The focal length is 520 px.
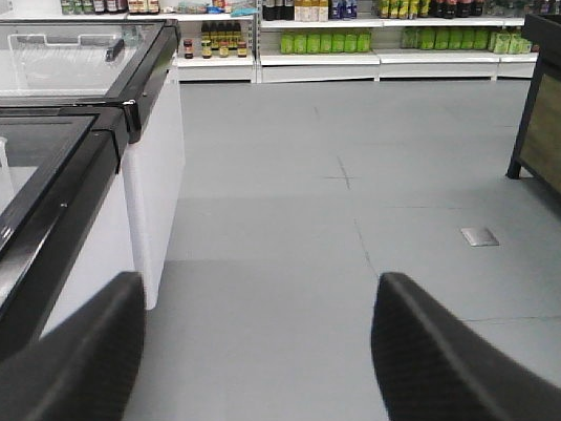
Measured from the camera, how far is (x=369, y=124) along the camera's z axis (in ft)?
10.172

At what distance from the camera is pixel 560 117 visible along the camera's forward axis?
6.920 ft

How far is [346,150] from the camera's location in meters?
2.760

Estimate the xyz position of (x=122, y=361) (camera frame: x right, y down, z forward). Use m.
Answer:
(-0.031, 0.029, 0.103)

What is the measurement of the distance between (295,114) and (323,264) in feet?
5.028

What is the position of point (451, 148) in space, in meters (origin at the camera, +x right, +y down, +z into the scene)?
(0.915, -0.334, 2.800)

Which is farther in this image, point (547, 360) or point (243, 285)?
point (243, 285)

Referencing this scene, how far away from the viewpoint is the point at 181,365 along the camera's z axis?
1489 millimetres

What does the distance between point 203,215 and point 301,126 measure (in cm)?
111.6

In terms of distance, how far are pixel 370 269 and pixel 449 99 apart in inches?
80.65

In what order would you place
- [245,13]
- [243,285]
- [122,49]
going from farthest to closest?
[245,13], [243,285], [122,49]

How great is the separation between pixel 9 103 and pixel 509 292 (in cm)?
159.7

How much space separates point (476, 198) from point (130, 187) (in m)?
1.769

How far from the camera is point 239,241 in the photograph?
201.6cm

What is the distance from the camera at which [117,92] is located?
3.249 feet

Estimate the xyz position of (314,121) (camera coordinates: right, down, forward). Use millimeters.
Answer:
(204, -543, 3126)

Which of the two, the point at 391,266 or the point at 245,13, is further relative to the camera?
the point at 245,13

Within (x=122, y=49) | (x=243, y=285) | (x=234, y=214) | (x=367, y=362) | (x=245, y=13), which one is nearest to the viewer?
(x=122, y=49)

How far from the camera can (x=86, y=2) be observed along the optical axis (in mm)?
3528

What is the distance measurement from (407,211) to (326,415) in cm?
109.3

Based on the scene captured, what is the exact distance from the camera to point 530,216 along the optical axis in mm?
2211

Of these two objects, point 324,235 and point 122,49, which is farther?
point 324,235

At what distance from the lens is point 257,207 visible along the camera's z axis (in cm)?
224.2
